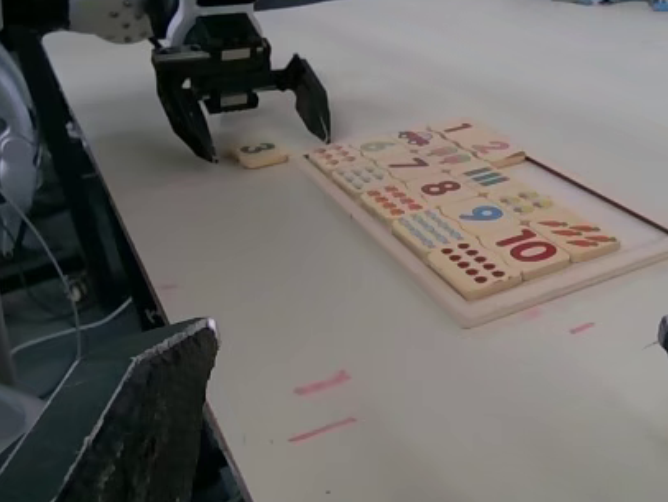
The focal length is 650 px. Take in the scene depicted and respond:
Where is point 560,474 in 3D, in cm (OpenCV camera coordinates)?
(6.5, 6.4, 17.6)

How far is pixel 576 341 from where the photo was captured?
0.230 m

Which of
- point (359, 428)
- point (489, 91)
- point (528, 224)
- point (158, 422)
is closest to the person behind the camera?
point (158, 422)

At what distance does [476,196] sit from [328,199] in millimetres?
79

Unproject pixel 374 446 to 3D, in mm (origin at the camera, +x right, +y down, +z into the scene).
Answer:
(12, 60, 193)

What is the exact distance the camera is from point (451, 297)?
0.258m

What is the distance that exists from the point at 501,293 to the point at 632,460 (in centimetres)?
9.2

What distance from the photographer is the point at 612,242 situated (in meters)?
0.279

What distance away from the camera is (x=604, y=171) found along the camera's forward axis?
1.166ft

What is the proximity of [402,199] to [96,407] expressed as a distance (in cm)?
27.7

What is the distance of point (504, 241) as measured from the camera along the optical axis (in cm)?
28.6

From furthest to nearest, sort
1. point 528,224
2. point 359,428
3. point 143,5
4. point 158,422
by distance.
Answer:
point 143,5, point 528,224, point 359,428, point 158,422

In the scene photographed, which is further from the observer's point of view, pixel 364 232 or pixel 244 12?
pixel 244 12

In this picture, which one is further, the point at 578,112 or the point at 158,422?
the point at 578,112

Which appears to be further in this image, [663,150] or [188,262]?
[663,150]

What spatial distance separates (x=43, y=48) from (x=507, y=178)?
608 mm

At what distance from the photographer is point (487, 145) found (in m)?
0.391

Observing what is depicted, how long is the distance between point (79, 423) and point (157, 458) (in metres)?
0.015

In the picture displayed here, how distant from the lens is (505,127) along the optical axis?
16.97 inches

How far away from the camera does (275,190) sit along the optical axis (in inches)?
14.53

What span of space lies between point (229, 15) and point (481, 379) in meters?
0.305

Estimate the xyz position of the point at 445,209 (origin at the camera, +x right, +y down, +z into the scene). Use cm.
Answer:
(5.5, -2.0, 32.0)

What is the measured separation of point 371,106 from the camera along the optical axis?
19.25 inches
